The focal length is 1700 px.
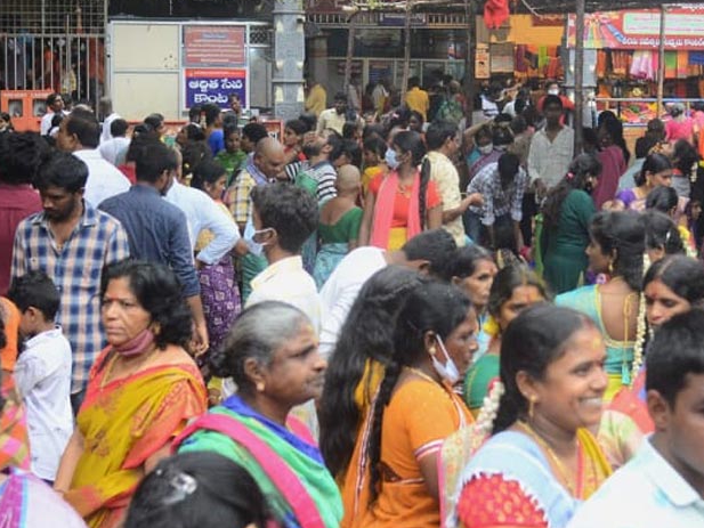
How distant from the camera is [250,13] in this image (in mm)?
28469

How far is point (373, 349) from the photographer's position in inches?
189

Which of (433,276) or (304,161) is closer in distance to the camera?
(433,276)

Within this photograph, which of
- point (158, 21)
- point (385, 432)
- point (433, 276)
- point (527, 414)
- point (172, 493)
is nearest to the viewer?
point (172, 493)

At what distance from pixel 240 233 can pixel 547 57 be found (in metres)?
21.6

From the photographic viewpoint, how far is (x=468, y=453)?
4210mm

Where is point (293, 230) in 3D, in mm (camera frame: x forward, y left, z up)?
(7298, 250, 142)

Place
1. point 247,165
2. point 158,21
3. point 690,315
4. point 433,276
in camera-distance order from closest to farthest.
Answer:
point 690,315, point 433,276, point 247,165, point 158,21

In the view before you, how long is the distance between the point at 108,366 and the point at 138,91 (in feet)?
58.4

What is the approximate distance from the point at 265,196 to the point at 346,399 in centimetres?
250

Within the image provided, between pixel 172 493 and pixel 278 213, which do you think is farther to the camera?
pixel 278 213

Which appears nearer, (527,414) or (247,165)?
(527,414)

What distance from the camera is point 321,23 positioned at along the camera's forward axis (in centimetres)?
3043

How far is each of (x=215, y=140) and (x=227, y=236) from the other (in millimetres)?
6520

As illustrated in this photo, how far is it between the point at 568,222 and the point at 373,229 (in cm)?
145

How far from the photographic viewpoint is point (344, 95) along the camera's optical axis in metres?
22.8

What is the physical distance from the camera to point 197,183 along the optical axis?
445 inches

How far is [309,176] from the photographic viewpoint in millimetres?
11740

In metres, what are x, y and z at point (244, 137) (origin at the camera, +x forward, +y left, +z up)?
(14.25, 0.90, 1.06)

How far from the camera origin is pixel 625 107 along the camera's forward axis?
88.4 feet

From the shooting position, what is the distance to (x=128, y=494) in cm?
463

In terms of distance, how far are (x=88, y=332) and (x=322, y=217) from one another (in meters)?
3.47

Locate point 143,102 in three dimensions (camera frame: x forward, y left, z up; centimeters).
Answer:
(2275, 280, 217)
